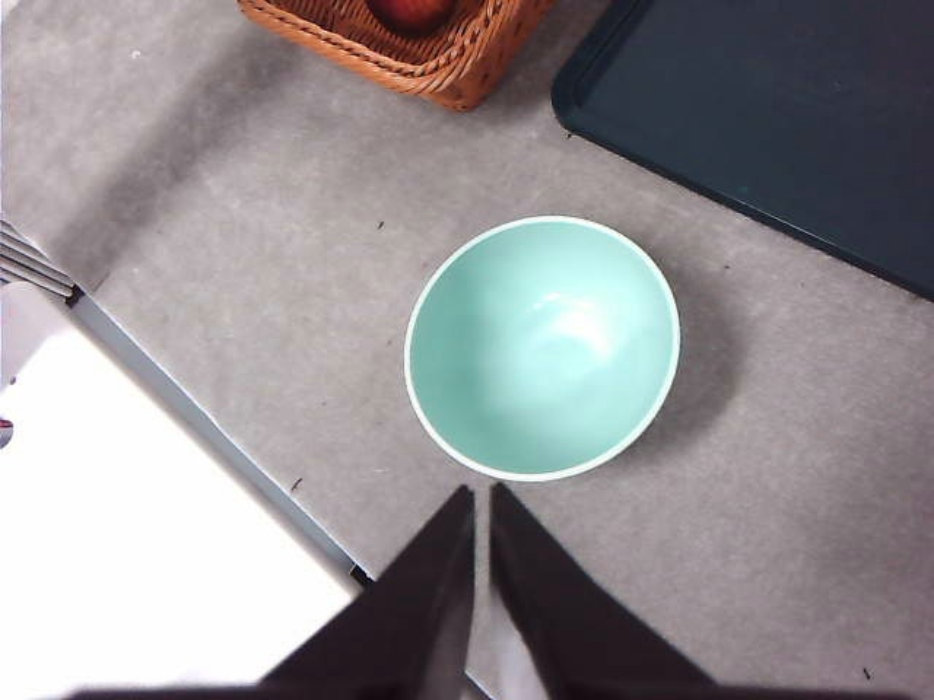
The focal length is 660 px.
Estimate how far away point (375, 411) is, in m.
0.36
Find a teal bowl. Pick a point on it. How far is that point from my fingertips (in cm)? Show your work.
Where the fingertips would meet: at (483, 506), depth ≈ 12.3 cm
Teal bowl: at (545, 347), depth ≈ 33.7 cm
Ahead = object depth - fingertip depth = 33.7 - 12.3 = 21.4 cm
Right of the fingertips ≈ 3.3 cm
Down from the fingertips ≈ -3.0 cm
Distance = √(ahead² + right² + down²) = √(21.4² + 3.3² + (-3.0)²) = 21.9 cm
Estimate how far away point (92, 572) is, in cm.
38.0
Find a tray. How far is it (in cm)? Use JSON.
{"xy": [774, 115], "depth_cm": 33.4}
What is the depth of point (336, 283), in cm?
39.3
